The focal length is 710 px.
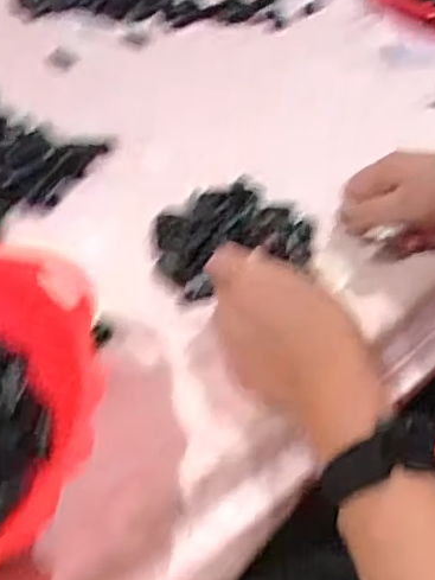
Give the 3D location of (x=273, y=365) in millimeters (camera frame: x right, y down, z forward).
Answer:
(34, 46, 422)

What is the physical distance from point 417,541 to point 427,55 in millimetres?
623

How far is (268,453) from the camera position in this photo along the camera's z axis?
0.417 m

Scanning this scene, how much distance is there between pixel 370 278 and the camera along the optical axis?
53.6cm

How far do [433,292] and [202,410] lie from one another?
21.0cm

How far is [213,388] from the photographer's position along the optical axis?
444 mm

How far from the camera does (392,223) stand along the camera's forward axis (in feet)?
1.743

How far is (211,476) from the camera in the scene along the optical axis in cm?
40.9

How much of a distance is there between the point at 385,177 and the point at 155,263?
184 millimetres

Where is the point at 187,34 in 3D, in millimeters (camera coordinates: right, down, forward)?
(-34, -295, 851)

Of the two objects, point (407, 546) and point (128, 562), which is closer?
point (407, 546)

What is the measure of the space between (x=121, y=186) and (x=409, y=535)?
41.4 centimetres

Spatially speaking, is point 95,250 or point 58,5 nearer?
point 95,250

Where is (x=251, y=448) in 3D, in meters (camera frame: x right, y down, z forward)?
(0.021, 0.095, 0.418)

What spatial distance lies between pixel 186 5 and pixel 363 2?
214mm

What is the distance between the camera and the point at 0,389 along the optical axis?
1.278 feet

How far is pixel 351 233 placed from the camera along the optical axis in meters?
0.547

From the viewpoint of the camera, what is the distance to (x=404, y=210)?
526 millimetres

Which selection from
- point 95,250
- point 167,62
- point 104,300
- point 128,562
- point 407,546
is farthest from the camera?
point 167,62

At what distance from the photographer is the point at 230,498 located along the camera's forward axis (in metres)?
0.401

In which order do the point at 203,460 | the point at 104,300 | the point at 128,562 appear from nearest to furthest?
the point at 128,562
the point at 203,460
the point at 104,300

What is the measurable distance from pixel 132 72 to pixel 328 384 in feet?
1.768

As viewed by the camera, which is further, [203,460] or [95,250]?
[95,250]
